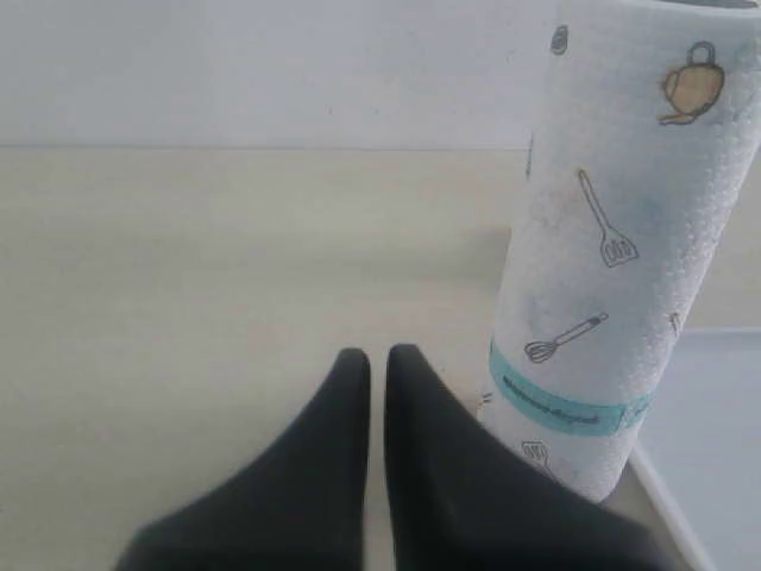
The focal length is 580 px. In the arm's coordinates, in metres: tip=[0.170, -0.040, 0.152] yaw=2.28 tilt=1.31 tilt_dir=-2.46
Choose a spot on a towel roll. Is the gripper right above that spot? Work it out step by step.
Towel roll: pixel (612, 250)
Spot straight below the gripper: below the picture
Error right in the picture ≈ 0.087 m
Error up in the picture ≈ 0.098 m
Picture right, in the arm's axes = (cos(yaw), sin(yaw)) = (cos(2.28), sin(2.28)) = (-0.651, 0.759)
Picture up, in the arm's axes = (-sin(yaw), cos(yaw)) = (-0.759, -0.651)
Move = error right × picture right + error up × picture up = 0.087 × (-0.651, 0.759) + 0.098 × (-0.759, -0.651) = (-0.131, 0.002) m
Goal = tip + move = (0.170, -0.040) + (-0.131, 0.002) = (0.039, -0.038) m
Distance to move = √((-0.131)² + 0.002²) = 0.131 m
Lined up (within 0.02 m)? 0.131 ≥ 0.02, so no
